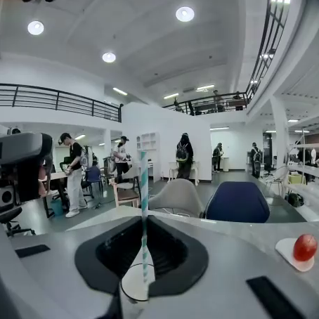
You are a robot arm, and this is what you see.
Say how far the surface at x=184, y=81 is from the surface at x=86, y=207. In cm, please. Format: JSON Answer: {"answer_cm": 806}
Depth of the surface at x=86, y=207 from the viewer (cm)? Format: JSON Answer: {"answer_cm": 175}
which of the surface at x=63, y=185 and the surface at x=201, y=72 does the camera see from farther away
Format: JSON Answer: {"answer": "surface at x=201, y=72"}
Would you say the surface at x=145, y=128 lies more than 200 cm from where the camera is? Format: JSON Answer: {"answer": true}
